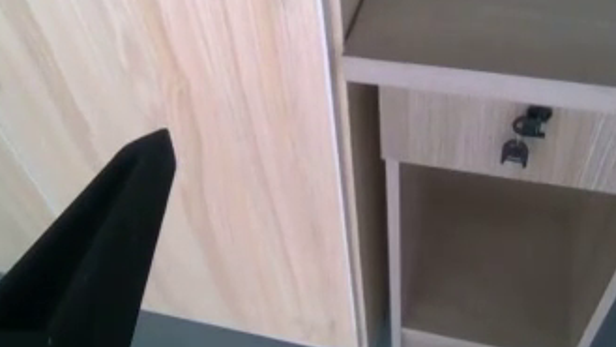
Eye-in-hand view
the spot at pixel x=242, y=169 depth ... 70.7 centimetres
the cabinet door at x=115, y=104 depth ... 68.1 centimetres
less depth (the spot at pixel x=583, y=280 vs the spot at pixel x=603, y=336) ... The spot at pixel x=583, y=280
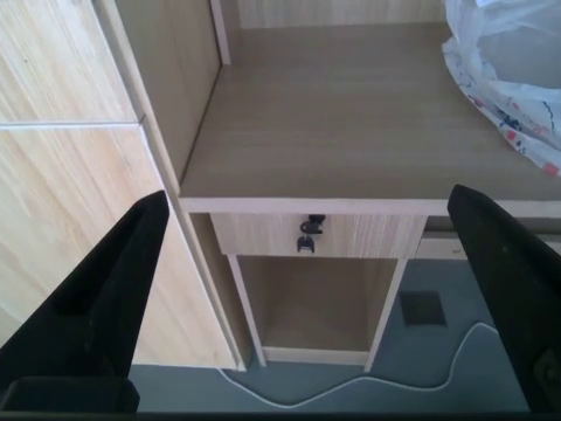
the counter at x=341, y=105 depth ... 58.3 centimetres
the spot at pixel x=304, y=398 depth ... 98.6 centimetres
less depth (the spot at pixel x=223, y=382 vs the spot at pixel x=1, y=50) ... The spot at pixel x=1, y=50
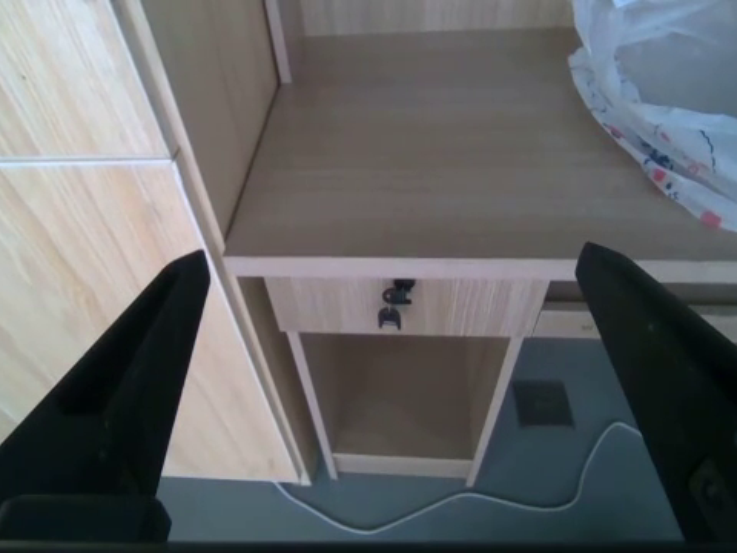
the spot at pixel x=664, y=447 depth ... 9.7 centimetres
the shopping bag at x=697, y=125 depth ... 44.2 centimetres
less depth (the spot at pixel x=489, y=235 vs the spot at pixel x=13, y=63) ... The spot at pixel x=13, y=63
